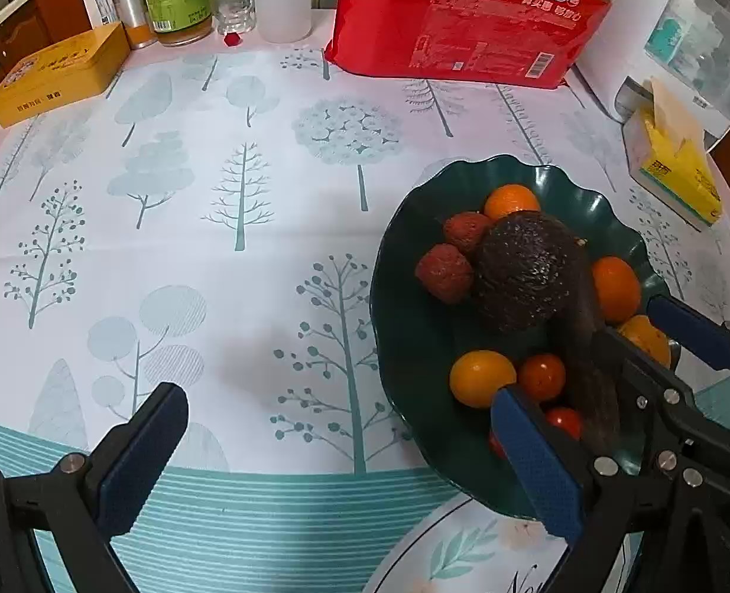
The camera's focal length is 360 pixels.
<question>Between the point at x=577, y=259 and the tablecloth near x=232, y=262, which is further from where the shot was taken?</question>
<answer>the tablecloth near x=232, y=262</answer>
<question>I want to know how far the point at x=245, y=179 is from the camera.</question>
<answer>~23.3 cm</answer>
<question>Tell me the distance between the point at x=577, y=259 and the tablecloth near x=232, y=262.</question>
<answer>~19.9 cm</answer>
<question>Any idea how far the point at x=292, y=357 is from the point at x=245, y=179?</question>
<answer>~12.9 cm</answer>
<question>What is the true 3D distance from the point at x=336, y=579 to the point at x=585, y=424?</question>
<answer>~15.9 cm</answer>
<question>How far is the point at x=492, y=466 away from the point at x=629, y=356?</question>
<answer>~9.2 cm</answer>
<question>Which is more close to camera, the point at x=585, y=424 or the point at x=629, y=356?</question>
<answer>the point at x=629, y=356</answer>
